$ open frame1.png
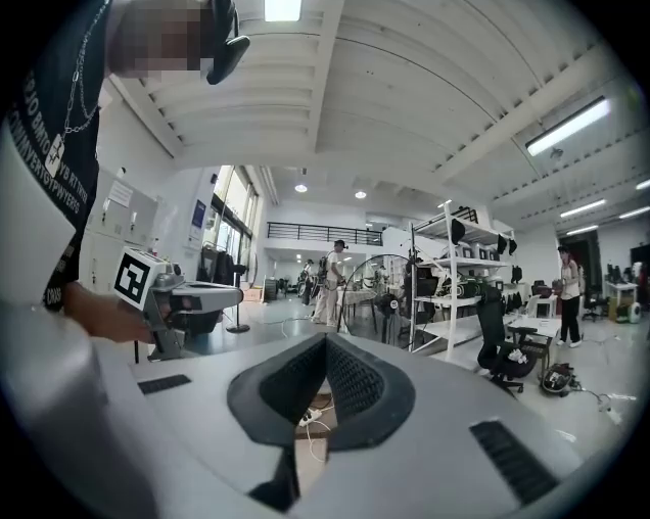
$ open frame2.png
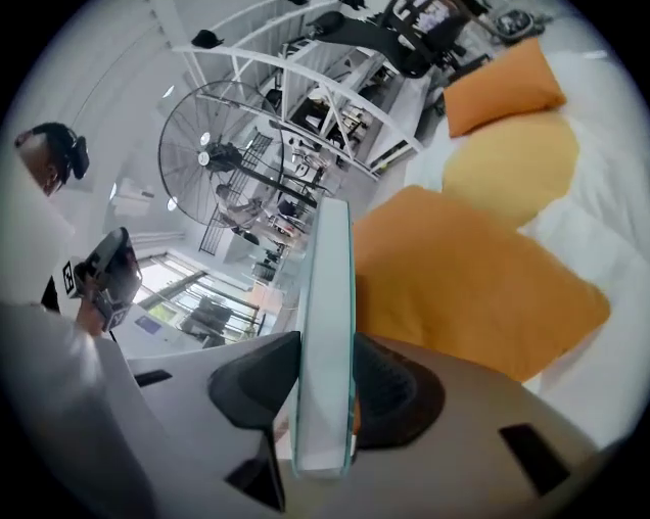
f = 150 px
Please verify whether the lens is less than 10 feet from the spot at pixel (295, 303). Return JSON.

{"estimate": true}

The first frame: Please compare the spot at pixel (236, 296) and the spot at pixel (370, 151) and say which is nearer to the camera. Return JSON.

{"estimate": "spot at pixel (236, 296)"}

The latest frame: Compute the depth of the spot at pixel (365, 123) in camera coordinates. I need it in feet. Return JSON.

{"estimate_ft": 5.2}

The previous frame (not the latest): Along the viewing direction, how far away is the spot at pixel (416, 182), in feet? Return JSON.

{"estimate_ft": 6.7}

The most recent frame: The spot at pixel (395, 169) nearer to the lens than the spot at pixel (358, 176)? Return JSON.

{"estimate": true}

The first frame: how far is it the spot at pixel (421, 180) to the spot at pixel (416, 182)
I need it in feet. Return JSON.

{"estimate_ft": 0.4}

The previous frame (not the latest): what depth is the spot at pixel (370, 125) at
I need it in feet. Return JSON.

{"estimate_ft": 4.7}

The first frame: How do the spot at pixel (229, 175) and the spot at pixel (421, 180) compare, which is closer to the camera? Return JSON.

{"estimate": "spot at pixel (421, 180)"}

